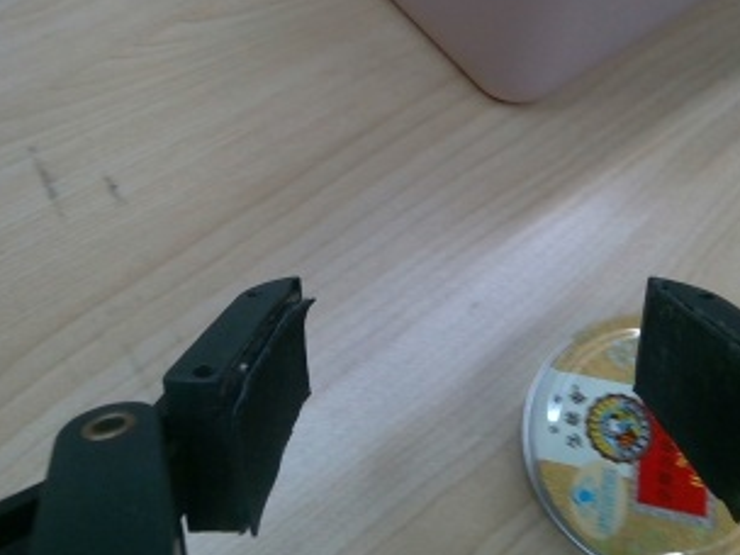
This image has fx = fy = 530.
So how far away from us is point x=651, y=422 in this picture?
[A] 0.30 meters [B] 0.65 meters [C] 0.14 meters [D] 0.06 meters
C
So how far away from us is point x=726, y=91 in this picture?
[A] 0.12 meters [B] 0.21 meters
B
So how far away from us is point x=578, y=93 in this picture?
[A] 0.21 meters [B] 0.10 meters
A
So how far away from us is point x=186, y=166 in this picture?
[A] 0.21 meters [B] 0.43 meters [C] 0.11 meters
A
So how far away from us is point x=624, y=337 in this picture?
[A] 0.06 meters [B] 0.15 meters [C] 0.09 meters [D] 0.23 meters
B
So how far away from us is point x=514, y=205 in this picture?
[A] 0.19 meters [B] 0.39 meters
A
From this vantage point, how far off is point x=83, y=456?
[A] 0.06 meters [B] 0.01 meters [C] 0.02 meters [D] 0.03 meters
A
